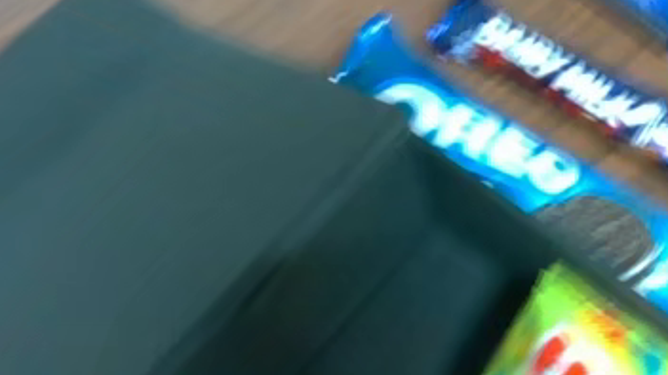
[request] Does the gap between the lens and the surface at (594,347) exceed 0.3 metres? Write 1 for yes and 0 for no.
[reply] 0
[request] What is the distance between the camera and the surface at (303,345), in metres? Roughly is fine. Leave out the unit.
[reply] 0.23
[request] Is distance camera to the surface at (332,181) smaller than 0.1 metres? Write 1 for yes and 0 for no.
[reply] 0
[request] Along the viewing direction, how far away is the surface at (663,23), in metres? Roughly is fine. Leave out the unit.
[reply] 0.26
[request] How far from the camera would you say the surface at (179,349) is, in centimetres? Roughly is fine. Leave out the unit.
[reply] 18
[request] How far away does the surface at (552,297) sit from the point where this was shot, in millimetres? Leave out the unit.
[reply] 192
